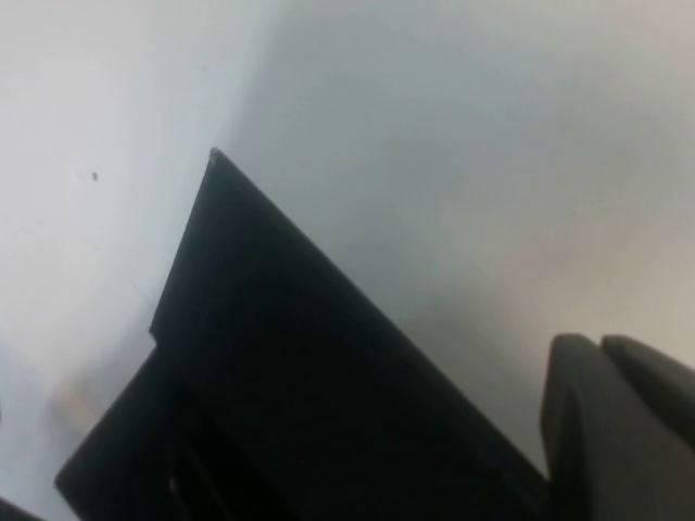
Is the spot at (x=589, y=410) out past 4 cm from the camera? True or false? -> True.
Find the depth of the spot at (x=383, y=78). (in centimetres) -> 22.7
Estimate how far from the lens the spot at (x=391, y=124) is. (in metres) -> 0.224
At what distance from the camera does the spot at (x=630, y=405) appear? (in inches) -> 3.6
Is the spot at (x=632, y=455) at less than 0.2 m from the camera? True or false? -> True.
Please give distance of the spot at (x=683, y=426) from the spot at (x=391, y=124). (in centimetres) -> 15.5
